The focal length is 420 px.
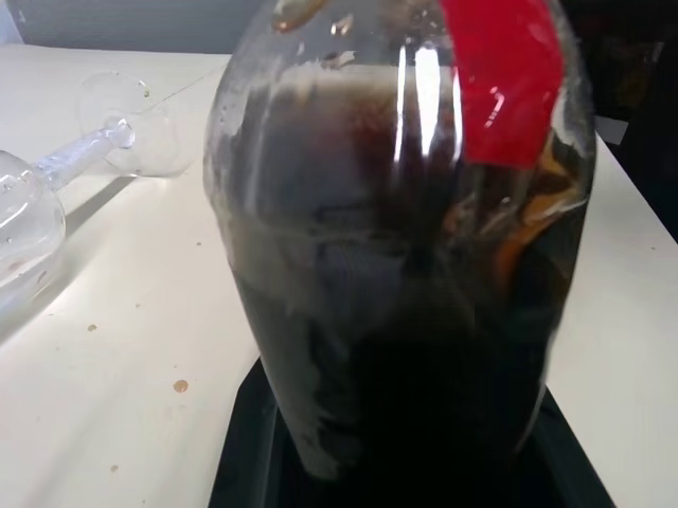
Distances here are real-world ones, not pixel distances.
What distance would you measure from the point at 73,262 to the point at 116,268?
25 mm

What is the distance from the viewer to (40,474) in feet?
0.439

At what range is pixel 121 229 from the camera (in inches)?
9.56

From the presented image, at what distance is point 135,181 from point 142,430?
190 millimetres

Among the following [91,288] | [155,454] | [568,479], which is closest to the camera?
[568,479]

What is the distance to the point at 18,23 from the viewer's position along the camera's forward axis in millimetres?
748

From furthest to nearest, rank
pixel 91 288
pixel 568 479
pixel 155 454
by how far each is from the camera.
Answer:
pixel 91 288 > pixel 155 454 > pixel 568 479

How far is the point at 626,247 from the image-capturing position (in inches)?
8.50

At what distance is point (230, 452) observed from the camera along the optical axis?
2.38 inches

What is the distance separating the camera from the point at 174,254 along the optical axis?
0.224 m

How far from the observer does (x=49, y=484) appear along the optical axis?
13.1cm

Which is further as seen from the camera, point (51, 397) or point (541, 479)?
point (51, 397)

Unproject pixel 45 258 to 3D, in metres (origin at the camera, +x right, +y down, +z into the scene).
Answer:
(-0.133, 0.005, 0.185)

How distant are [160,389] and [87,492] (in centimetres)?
3.9

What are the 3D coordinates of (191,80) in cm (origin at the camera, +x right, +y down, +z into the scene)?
(-17.9, -19.8, 49.2)

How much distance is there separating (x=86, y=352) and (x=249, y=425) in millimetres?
145

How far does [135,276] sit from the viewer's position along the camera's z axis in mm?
211

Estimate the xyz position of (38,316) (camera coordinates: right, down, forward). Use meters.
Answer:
(-0.141, 0.032, 0.190)

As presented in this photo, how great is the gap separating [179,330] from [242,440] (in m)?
0.133

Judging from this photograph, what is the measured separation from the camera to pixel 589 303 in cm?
18.6

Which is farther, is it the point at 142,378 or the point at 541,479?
the point at 142,378

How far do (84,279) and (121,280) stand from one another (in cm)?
2.0

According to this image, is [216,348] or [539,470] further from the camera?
[216,348]
